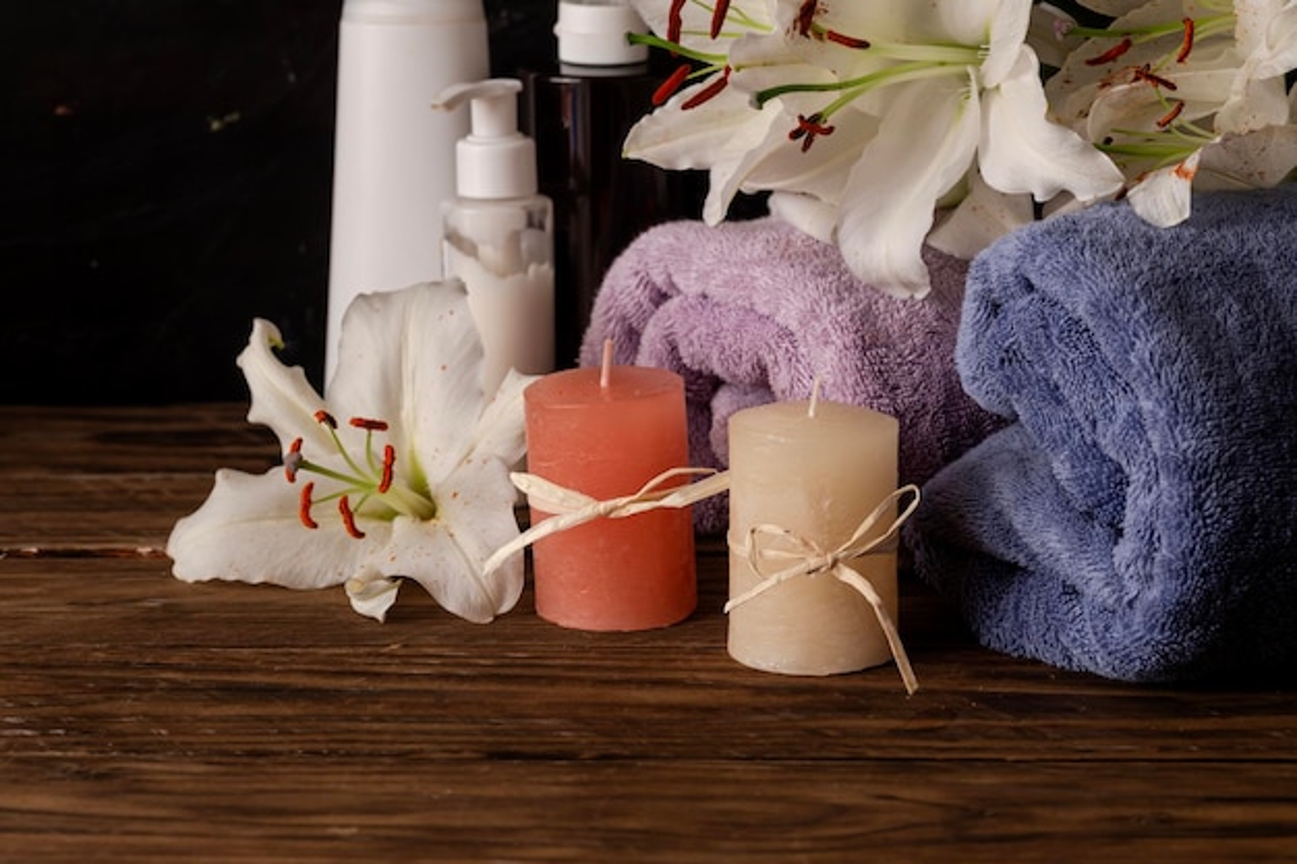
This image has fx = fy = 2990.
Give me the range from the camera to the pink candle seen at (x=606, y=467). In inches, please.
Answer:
~38 in
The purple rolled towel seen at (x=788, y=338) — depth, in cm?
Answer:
~101 cm
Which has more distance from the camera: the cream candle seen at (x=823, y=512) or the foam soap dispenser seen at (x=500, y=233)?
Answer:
the foam soap dispenser
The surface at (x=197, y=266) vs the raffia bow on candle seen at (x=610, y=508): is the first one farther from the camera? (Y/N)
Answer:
Y
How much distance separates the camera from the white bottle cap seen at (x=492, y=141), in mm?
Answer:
~1074 mm
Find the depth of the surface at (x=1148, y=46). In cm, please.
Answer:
~99 cm
